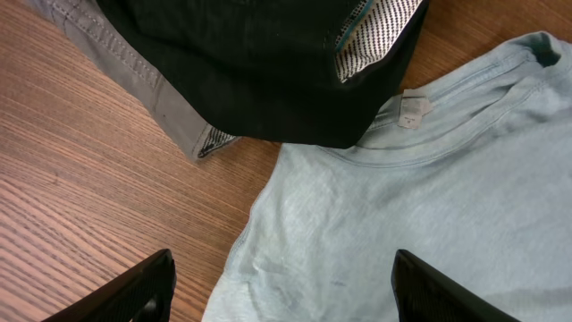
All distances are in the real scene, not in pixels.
What is the distance between the spot at 531,280 and the spot at 47,182, measured point to point?
=> 40.3 centimetres.
Is the distance from the camera to the spot at 47,182 greater than the distance to the spot at 531,280? (Y/N)
=> N.
The spot at 421,225 — depth?
=> 23.9 centimetres.
Please compute the straight-line distance between the spot at 474,120 and the spot at 108,66.
=> 26.8 centimetres.
Is the spot at 474,120 set back farther from the camera than the spot at 108,66? (Y/N)
=> Y.
Of the spot at 501,240 and the spot at 306,15, which has the smaller depth?
=> The spot at 306,15.
